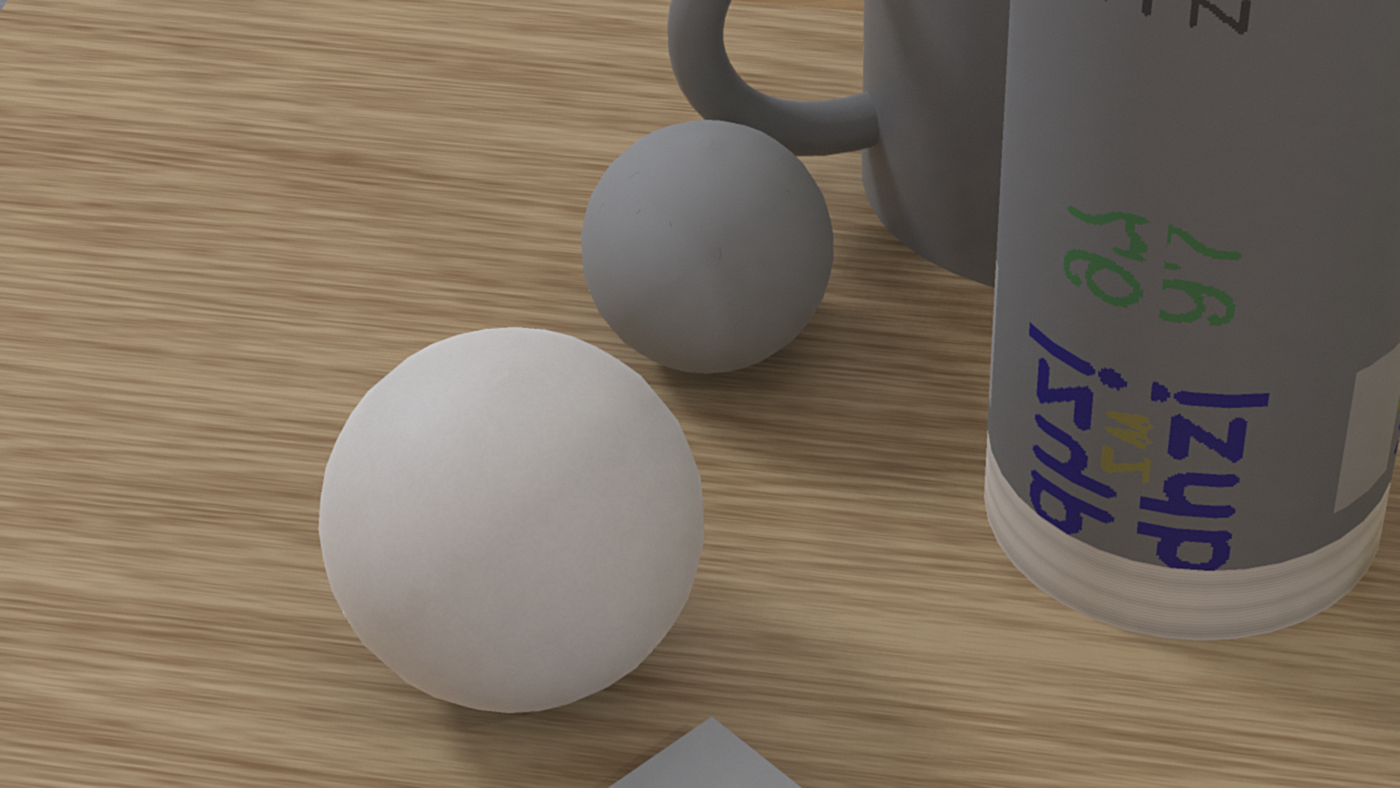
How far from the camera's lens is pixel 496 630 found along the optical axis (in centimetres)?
38.9

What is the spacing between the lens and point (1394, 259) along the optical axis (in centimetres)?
39.2

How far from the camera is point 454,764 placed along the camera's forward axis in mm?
415

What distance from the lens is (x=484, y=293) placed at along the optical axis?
1.643 ft

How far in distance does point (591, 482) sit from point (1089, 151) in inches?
3.24

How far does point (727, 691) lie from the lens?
1.395 feet

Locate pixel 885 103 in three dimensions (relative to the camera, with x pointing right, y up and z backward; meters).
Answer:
(0.033, 0.051, -0.496)

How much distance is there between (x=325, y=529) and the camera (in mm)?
404

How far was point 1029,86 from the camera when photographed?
1.278ft

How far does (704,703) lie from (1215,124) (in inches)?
4.70

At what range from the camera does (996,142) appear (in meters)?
0.478

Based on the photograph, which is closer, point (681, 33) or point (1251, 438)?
point (1251, 438)

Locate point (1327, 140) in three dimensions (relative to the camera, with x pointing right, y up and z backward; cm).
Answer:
(8.3, 3.4, -37.1)

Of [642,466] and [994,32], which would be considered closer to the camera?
[642,466]

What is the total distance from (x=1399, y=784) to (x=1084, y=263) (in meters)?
0.090

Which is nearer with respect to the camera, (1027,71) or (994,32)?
(1027,71)

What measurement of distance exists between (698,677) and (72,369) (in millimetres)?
133
